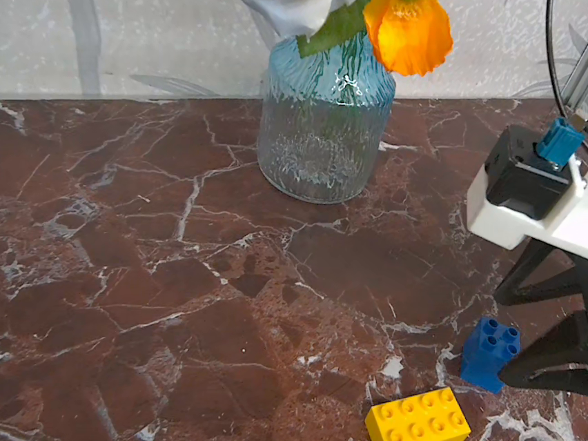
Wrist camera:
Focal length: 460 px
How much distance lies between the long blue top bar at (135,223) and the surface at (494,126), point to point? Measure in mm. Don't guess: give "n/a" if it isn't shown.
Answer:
n/a
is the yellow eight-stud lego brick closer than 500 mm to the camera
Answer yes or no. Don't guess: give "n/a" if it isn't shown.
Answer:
yes
